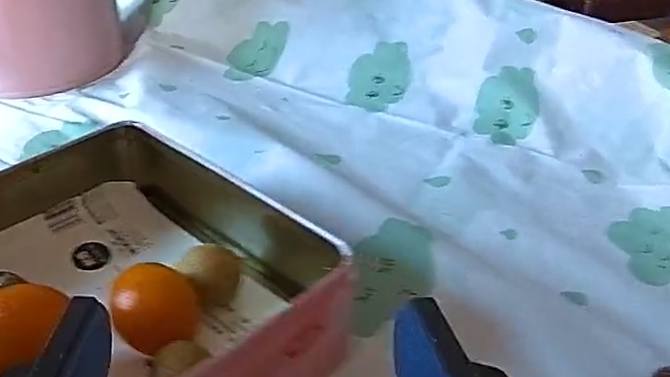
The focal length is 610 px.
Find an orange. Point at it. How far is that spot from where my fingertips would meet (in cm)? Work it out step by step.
Where the fingertips would meet: at (254, 320), depth ≈ 12.9 cm
Orange: at (155, 308), depth ≈ 21.4 cm
Forward = object depth - fingertip depth = 21.4 - 12.9 = 8.5 cm
Right of the fingertips ≈ -3.5 cm
Down from the fingertips ≈ 2.0 cm
Total distance = √(forward² + right² + down²) = √(8.5² + (-3.5)² + 2.0²) = 9.4 cm
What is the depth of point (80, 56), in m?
0.446
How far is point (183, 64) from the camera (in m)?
0.449
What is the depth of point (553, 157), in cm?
33.7
